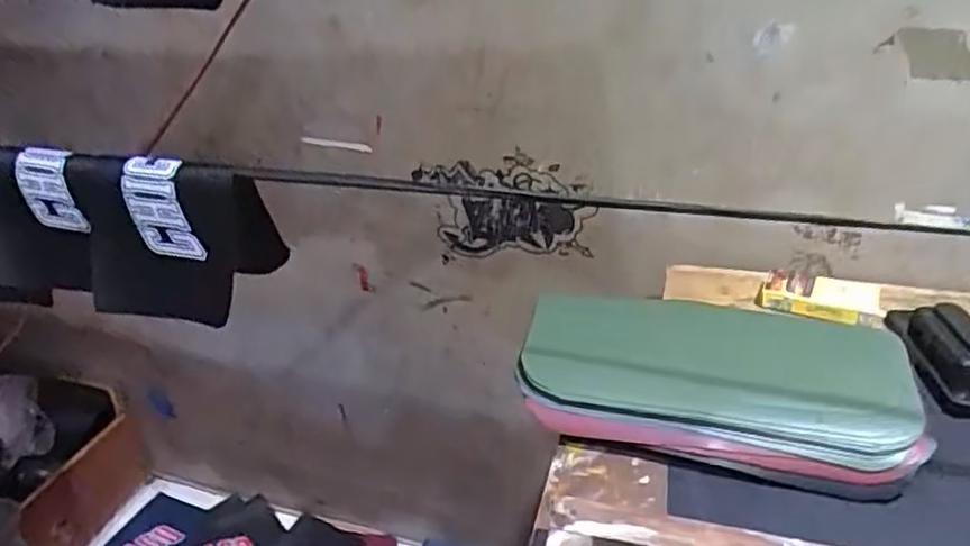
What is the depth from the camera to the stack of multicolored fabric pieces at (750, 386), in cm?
62.1
